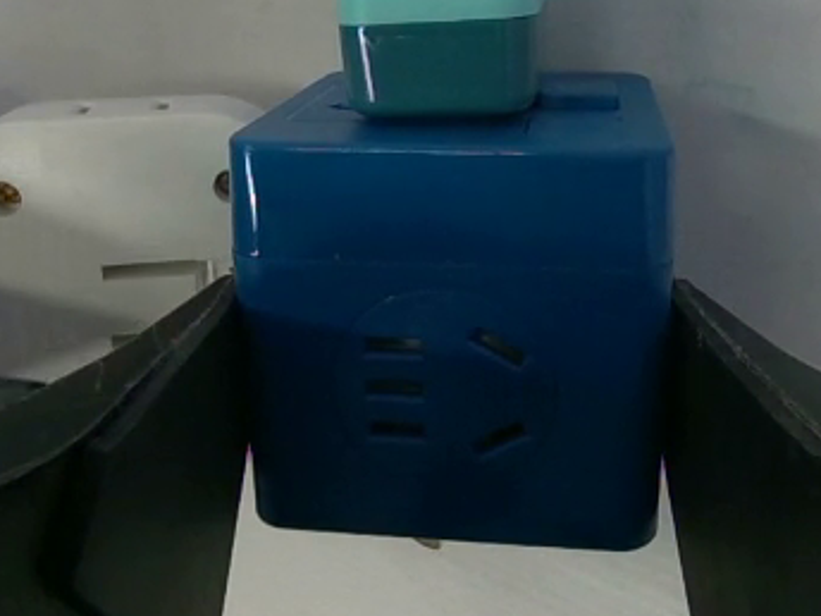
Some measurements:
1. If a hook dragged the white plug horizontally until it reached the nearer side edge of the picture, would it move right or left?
left
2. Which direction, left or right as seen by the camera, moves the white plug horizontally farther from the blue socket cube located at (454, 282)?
left
